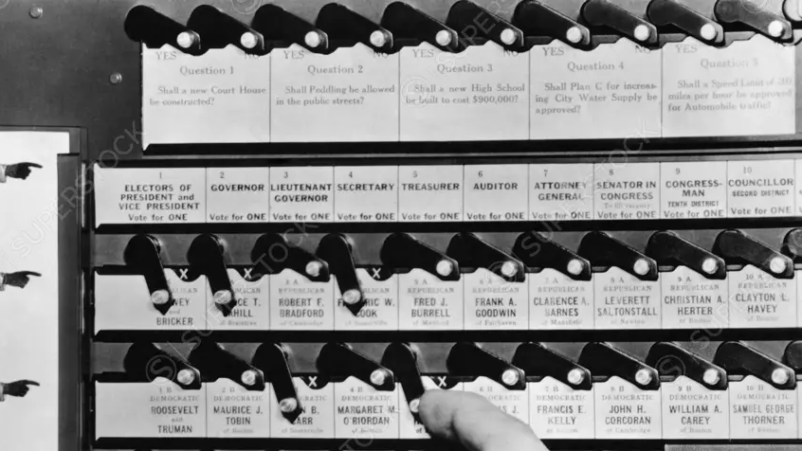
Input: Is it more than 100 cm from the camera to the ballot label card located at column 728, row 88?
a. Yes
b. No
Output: b
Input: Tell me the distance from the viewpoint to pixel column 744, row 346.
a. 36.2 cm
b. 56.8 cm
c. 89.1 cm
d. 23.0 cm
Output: b
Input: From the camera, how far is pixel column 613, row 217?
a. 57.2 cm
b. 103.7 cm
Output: a
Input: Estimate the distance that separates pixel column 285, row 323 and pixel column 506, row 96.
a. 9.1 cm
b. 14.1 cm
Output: b
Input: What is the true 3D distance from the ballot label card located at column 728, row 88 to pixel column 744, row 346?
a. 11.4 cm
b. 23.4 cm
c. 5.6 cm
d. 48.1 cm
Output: a
